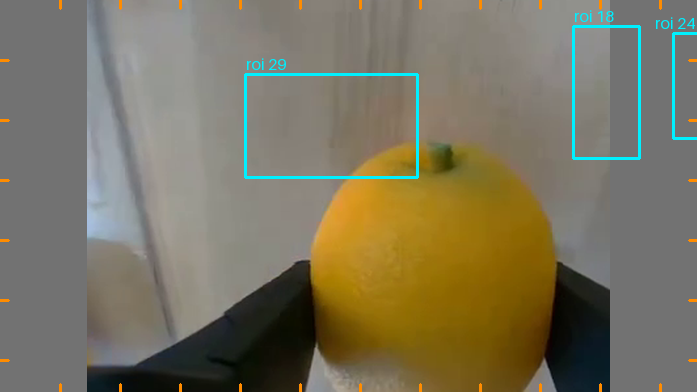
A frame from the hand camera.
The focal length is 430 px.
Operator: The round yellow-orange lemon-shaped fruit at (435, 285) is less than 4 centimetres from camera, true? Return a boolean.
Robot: false
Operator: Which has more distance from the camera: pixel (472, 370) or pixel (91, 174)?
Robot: pixel (91, 174)
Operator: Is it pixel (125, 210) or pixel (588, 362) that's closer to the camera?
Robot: pixel (588, 362)
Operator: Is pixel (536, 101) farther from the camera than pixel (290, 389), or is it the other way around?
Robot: pixel (536, 101)
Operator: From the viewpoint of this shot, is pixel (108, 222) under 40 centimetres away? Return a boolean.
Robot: true
